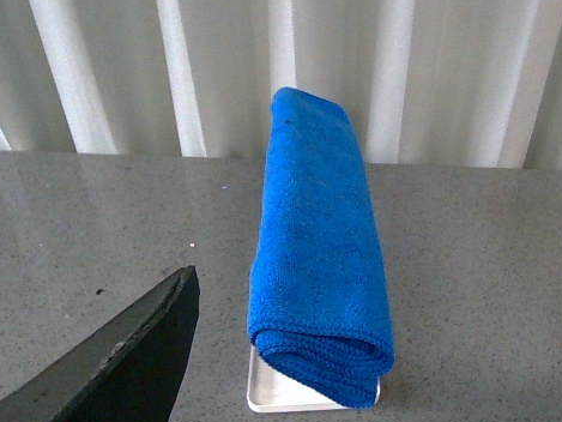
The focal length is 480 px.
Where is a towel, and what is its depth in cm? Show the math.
Location: (319, 240)
Edges: (257, 249), (380, 249)
Span in pixels = 380 − 257 = 123 px
True span ≈ 9.4 cm
Depth = focal length × true span / span in pixels = 480 × 9.4 / 123 = 36.7 cm
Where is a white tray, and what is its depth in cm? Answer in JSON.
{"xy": [267, 393], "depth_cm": 38.6}
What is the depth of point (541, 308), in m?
0.486
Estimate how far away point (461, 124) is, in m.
0.737
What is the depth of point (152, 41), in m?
0.658
